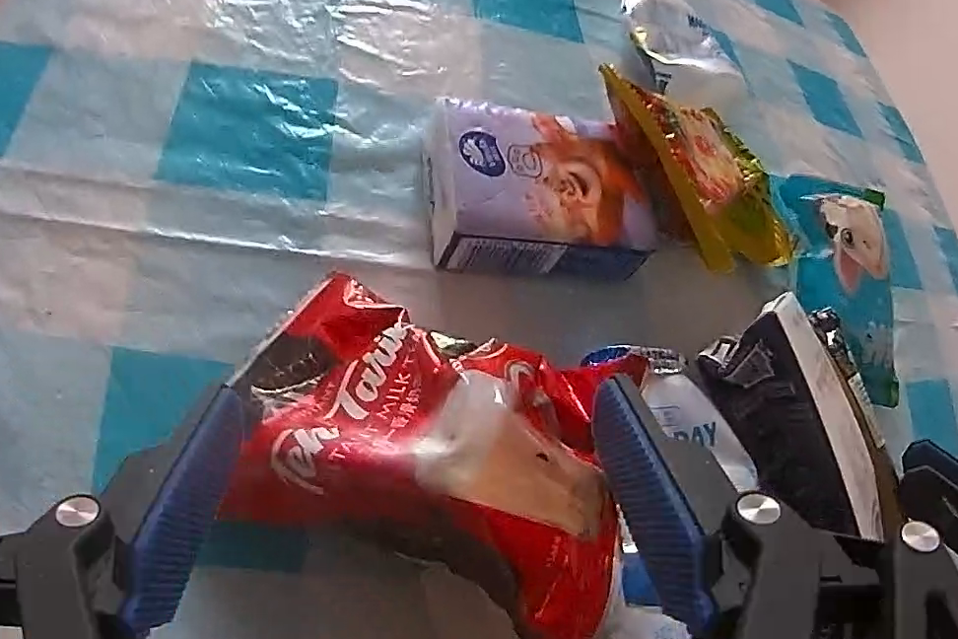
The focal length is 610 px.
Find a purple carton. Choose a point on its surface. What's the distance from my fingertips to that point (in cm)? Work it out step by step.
Where the fingertips would meet: at (415, 391), depth ≈ 13.1 cm
Purple carton: at (535, 201), depth ≈ 18.0 cm
Ahead = object depth - fingertip depth = 18.0 - 13.1 = 4.9 cm
Right of the fingertips ≈ 3.6 cm
Down from the fingertips ≈ -4.4 cm
Straight-line distance = √(ahead² + right² + down²) = √(4.9² + 3.6² + (-4.4)²) = 7.5 cm
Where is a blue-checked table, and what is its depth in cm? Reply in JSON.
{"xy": [249, 122], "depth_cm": 20.0}
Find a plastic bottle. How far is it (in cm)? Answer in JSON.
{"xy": [673, 34], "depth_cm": 27.0}
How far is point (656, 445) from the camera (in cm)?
9.0
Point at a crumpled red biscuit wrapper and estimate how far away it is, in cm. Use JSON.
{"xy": [407, 458], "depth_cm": 10.9}
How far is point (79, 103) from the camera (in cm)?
18.5
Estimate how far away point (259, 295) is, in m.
0.170
